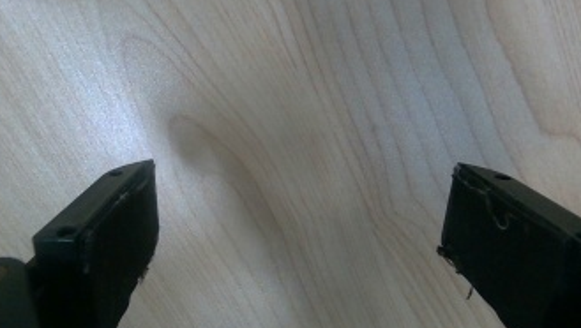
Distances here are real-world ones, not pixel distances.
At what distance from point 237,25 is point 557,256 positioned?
4.12 inches

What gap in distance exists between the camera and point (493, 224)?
85 mm

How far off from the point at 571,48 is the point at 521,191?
0.306 ft

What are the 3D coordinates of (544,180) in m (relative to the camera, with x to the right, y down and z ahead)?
(0.099, 0.007, 0.157)

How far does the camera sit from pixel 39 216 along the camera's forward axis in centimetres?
12.9

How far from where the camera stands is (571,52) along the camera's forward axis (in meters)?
0.145

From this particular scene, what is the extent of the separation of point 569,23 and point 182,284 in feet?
0.555

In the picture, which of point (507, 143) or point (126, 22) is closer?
point (126, 22)

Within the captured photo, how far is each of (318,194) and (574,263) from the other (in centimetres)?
8.6

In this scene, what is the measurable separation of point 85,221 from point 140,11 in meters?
0.081

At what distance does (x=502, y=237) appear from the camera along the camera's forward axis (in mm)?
82

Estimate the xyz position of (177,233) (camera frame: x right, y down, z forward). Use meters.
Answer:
(-0.042, 0.026, 0.139)

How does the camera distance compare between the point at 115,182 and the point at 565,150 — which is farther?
the point at 565,150

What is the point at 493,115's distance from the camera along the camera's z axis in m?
0.147

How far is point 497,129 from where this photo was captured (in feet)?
0.487

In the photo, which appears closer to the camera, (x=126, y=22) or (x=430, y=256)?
(x=126, y=22)

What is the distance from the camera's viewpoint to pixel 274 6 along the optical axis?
0.126 metres

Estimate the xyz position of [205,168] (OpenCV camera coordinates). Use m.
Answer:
(-0.030, 0.002, 0.135)

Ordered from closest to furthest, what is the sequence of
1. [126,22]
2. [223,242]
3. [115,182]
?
[115,182], [126,22], [223,242]

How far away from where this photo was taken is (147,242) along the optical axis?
0.298 ft

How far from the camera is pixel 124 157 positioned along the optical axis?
130 mm

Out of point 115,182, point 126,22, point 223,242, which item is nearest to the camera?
point 115,182

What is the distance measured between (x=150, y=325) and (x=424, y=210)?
0.380ft
